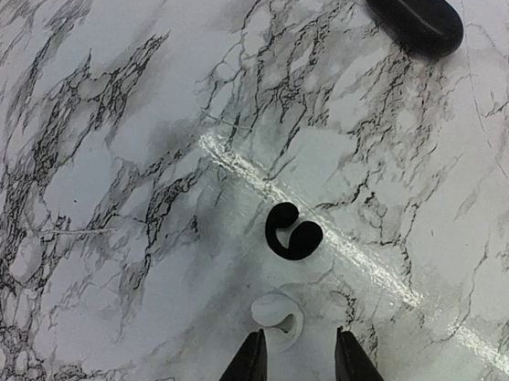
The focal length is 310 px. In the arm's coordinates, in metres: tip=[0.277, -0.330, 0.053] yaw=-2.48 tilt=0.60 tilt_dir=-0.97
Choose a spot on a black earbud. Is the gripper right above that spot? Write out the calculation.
Black earbud: pixel (305, 238)
Where the gripper would land: (297, 314)
Gap right in the image ≈ 0.004 m
Gap up in the image ≈ 0.036 m
Image right, in the arm's axes = (cos(yaw), sin(yaw)) = (cos(-2.48), sin(-2.48)) = (-0.789, -0.614)
Image up, in the arm's axes = (-sin(yaw), cos(yaw)) = (0.614, -0.789)
Move = gap right × image right + gap up × image up = 0.004 × (-0.789, -0.614) + 0.036 × (0.614, -0.789) = (0.019, -0.031) m
Target = tip + move = (0.277, -0.330) + (0.019, -0.031) = (0.296, -0.361) m
Length of the move = √(0.019² + (-0.031)²) = 0.036 m
Lined up (within 0.02 m)? 0.036 ≥ 0.02, so no
